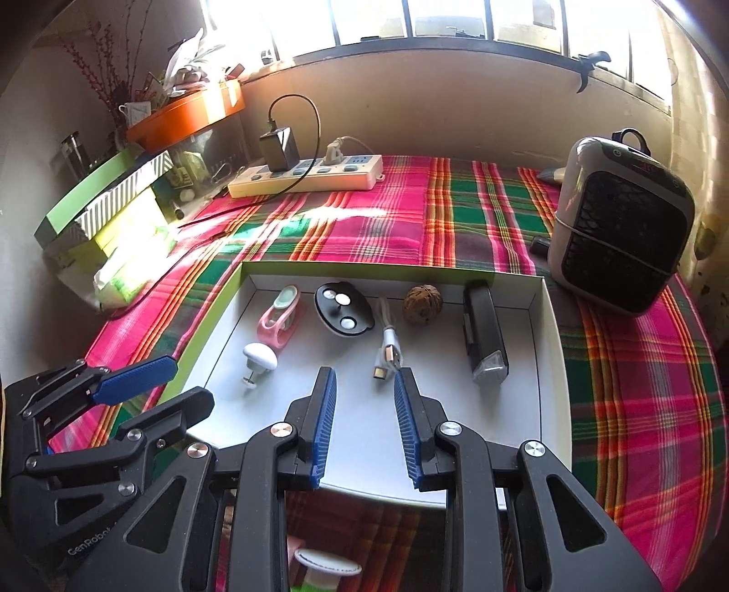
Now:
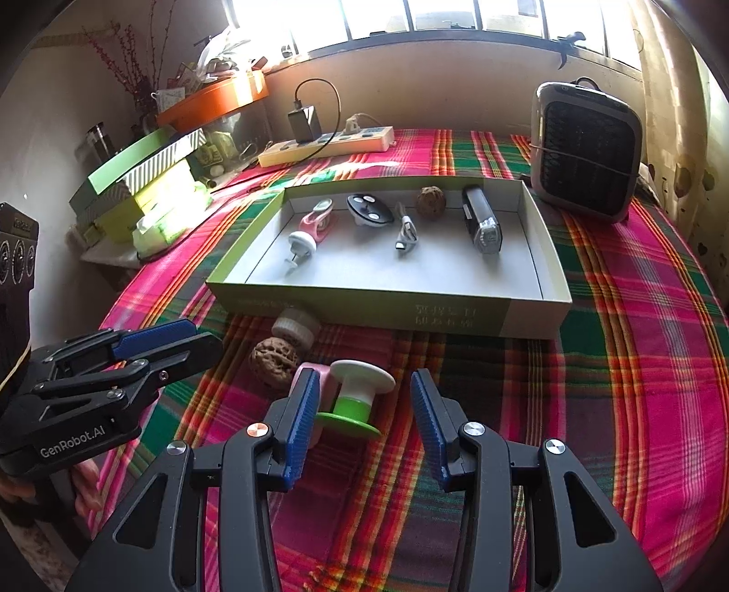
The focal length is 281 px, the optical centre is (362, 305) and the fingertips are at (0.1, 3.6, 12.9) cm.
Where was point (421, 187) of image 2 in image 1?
[411, 282]
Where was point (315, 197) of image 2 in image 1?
[279, 277]
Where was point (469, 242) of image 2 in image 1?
[466, 369]
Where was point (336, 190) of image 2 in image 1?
[304, 272]
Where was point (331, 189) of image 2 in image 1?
[298, 270]
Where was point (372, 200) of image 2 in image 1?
[347, 300]
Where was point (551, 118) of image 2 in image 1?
[592, 192]
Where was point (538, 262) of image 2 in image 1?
[545, 393]
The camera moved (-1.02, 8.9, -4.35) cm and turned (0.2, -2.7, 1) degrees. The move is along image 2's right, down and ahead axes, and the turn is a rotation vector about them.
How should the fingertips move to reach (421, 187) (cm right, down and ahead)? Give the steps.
Match in image 1: (411, 282)
Lens distortion: too large to triangulate
Depth by eye ≈ 23.6 cm
Right of the camera ≈ 5.3 cm
Down from the camera ≈ -10.8 cm
Offset = (right, down, depth) − fingertips = (5.3, -10.8, 23.6) − (0.1, 3.6, 12.9) = (5.2, -14.4, 10.7) cm
If I closed now, would that point be between the fingertips? no
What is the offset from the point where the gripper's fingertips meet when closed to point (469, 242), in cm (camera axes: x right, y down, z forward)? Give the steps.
Match in image 1: (466, 369)
Lens distortion: small
Corrected for the turn = (466, 369) rotated by (-0.2, 2.7, -1) degrees = (483, 369)
Shift in y = 369 − 242 = 127 px
Pixels from centre = 369 − 305 = 64 px
Depth = (focal length × move down − pixels from centre × move ahead) / shift = (281 × 8.9 − 64 × (-4.35)) / 127 = (2500.9 − (-278.4)) / 127 = 2779.3 / 127 = 21.9 cm
Right of the camera ≈ 8.9 cm
Down from the camera ≈ -5.3 cm
Offset = (right, down, depth) − fingertips = (8.9, -5.3, 21.9) − (0.1, 3.6, 12.9) = (8.8, -8.9, 9.0) cm
If I closed now, would that point be between the fingertips? no
